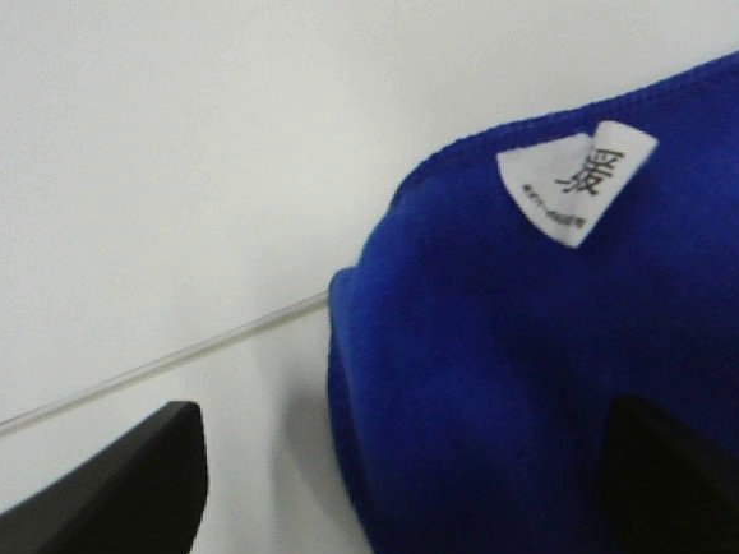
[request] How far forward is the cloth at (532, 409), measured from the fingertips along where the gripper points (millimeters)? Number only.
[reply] 13
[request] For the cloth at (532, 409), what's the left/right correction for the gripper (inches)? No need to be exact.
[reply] right: 1
